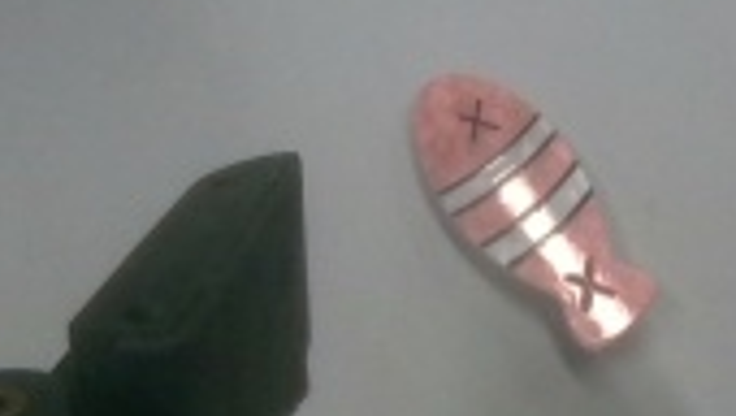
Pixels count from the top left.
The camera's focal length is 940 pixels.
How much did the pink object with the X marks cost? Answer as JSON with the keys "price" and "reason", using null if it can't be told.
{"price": null, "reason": "The photo doesn't show what it cost."}
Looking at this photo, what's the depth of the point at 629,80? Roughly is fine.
17 cm
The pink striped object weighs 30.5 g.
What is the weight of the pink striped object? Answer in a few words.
30.5 g
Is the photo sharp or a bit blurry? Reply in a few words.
A bit blurry
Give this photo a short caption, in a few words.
Shiny pink striped fish near a dark gripper
